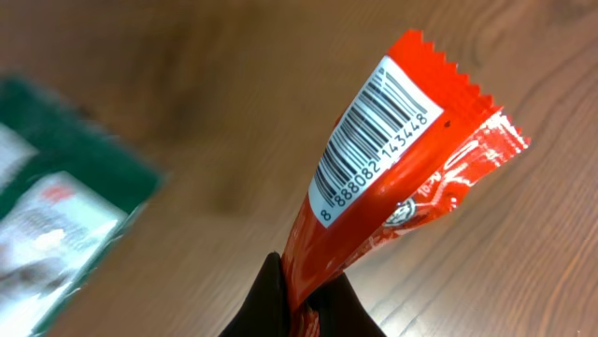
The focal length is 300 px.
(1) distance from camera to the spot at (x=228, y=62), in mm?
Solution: ~242 millimetres
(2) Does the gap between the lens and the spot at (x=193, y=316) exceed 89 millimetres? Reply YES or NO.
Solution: YES
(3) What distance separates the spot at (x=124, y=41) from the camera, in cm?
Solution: ~23.5 centimetres
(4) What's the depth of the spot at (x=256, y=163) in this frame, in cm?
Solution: ~23.8 centimetres
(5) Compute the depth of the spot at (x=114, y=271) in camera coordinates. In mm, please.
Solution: ~220 millimetres
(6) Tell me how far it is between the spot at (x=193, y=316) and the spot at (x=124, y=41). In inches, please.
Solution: ~8.5 inches
